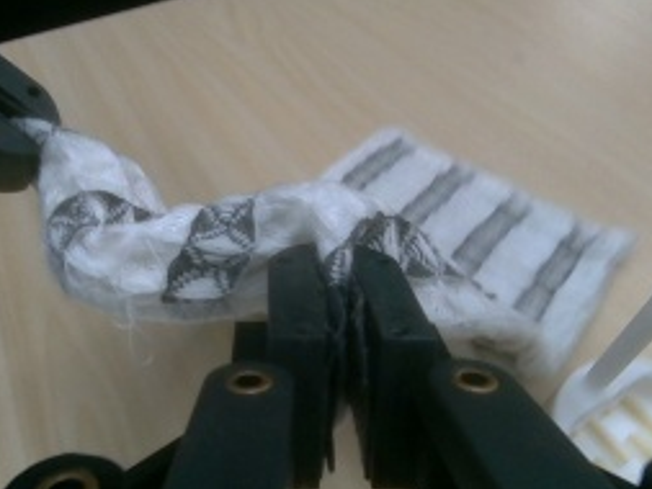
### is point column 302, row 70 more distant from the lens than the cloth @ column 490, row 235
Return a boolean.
True

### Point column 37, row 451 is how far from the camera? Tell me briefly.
Approximately 19.7 centimeters.

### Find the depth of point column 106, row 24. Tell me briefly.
38.7 centimeters from the camera.

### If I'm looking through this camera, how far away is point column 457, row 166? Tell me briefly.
About 31.0 centimeters.

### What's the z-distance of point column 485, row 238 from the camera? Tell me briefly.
27.8 centimeters.

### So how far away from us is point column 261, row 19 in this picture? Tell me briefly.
Maybe 40.2 centimeters.

